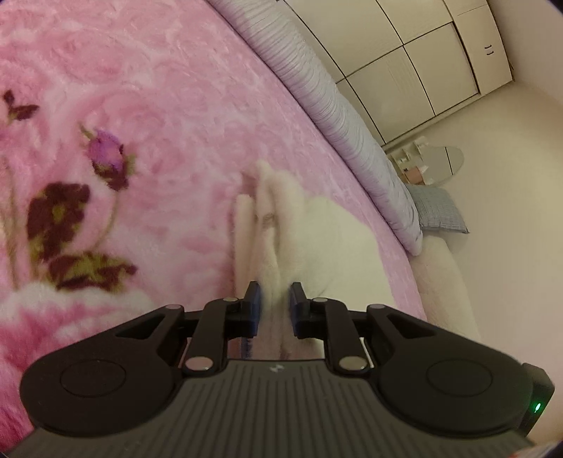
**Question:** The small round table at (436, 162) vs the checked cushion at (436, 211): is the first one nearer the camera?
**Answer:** No.

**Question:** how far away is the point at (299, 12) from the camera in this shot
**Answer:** 149.6 cm.

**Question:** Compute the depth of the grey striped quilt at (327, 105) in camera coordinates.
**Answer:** 81.6 cm.

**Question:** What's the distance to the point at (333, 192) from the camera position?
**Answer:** 61.2 cm.

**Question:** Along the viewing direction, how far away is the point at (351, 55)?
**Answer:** 174.4 cm.

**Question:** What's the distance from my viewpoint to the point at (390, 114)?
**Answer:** 212.5 cm.

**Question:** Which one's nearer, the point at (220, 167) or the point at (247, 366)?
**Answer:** The point at (247, 366).

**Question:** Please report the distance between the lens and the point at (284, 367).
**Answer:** 6.1 cm.

